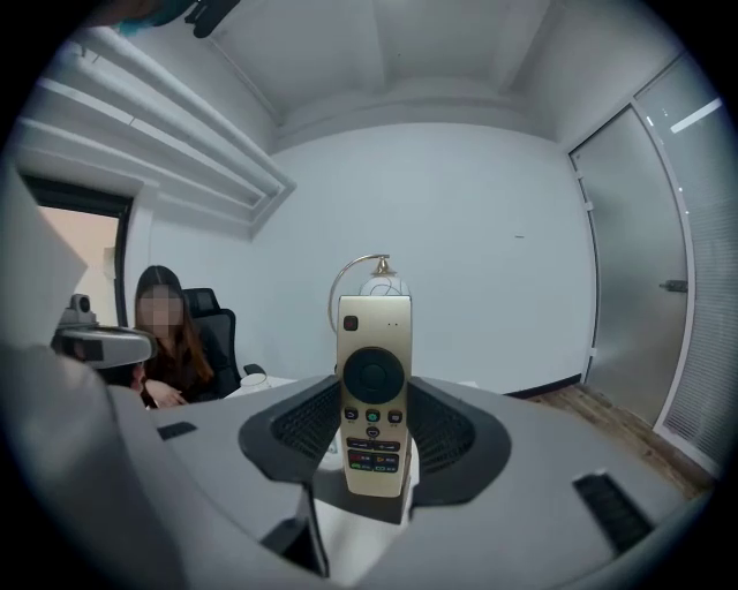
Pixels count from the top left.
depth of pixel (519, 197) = 1048 mm
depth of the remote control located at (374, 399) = 98 mm
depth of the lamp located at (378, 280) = 374 mm
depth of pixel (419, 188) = 1174 mm
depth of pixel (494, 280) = 1123 mm
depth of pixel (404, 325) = 100 mm
